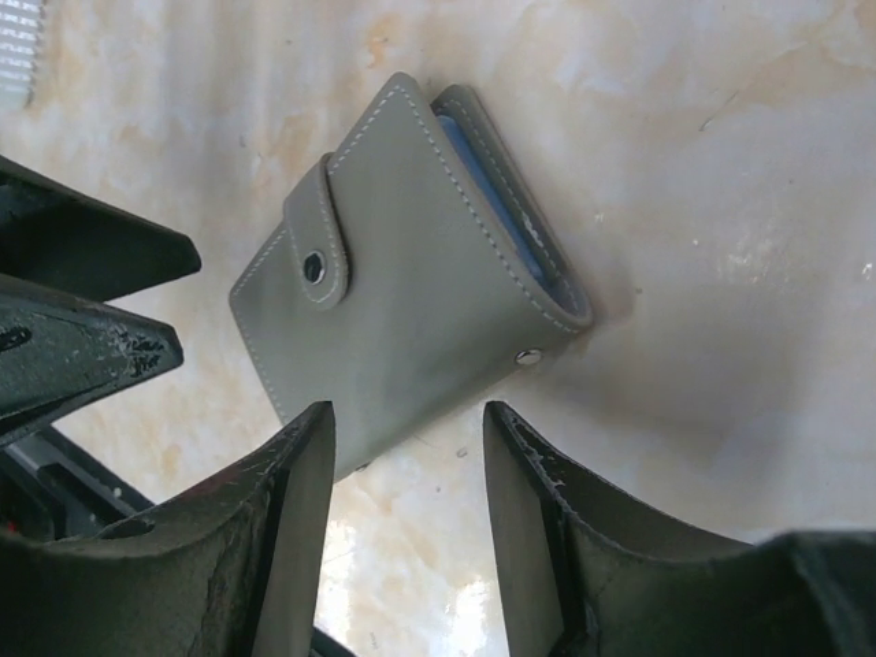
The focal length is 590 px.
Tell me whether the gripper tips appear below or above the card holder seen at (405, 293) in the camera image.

below

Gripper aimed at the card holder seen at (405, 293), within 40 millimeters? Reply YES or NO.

YES

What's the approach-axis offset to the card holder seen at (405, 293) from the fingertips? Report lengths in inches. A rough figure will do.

1

